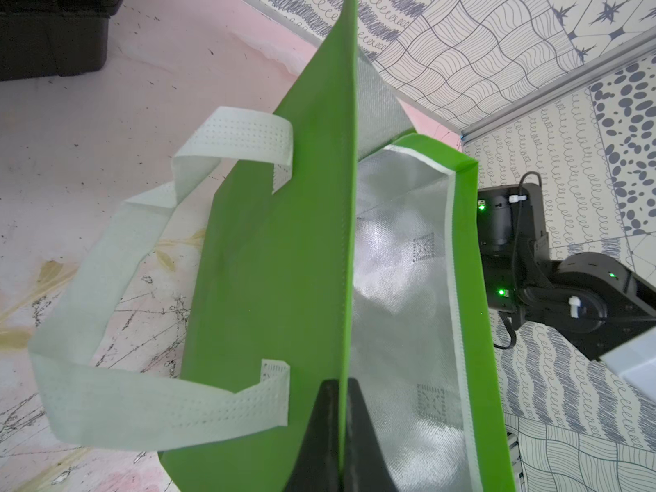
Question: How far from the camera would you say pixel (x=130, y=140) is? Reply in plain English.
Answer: Maybe 297 mm.

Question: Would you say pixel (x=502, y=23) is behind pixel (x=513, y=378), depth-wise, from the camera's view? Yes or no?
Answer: no

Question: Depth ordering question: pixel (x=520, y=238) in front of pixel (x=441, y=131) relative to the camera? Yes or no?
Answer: yes

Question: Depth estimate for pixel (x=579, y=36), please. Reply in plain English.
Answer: Roughly 500 mm from the viewpoint.

